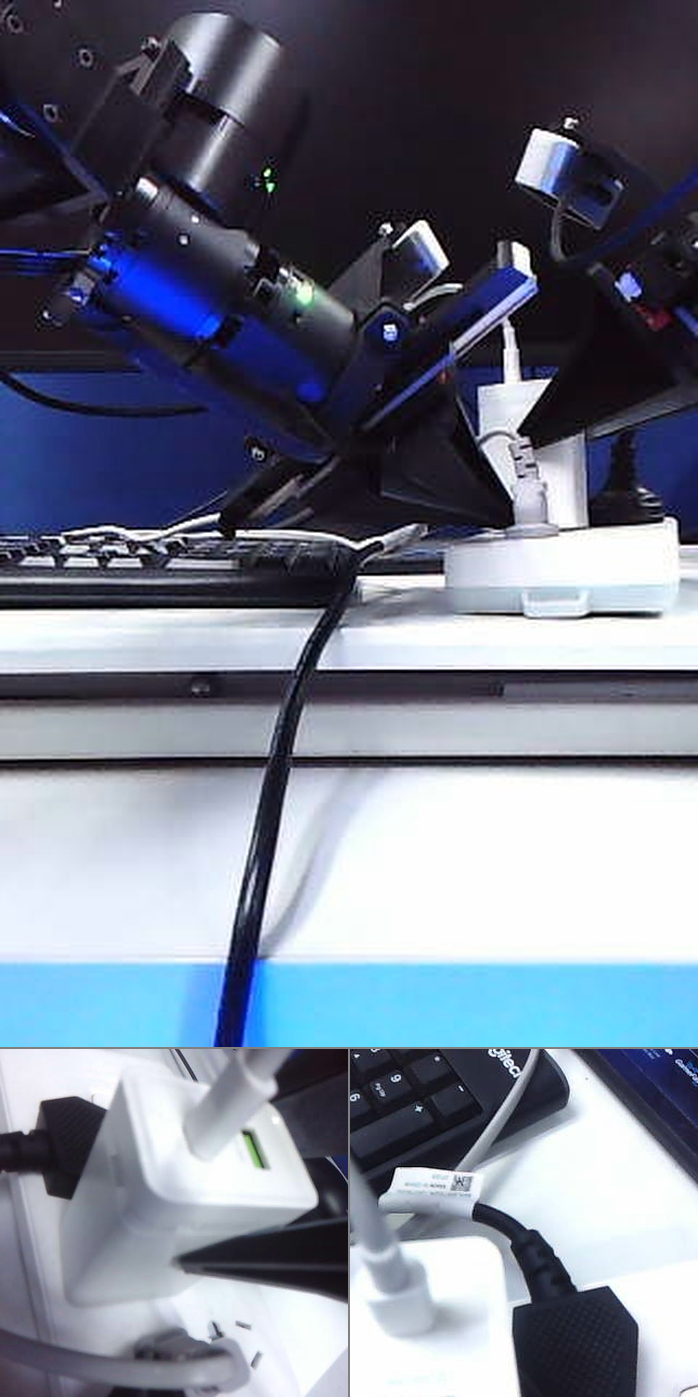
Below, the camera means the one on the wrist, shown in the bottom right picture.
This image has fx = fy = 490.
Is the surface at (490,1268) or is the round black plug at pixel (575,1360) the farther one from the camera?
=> The round black plug at pixel (575,1360)
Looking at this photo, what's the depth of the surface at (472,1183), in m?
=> 0.172 m
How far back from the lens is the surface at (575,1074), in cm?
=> 23.4 cm
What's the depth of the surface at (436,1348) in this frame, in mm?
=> 85 mm
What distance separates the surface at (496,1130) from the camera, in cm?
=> 19.9 cm
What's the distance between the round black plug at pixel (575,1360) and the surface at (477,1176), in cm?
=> 7.3 cm
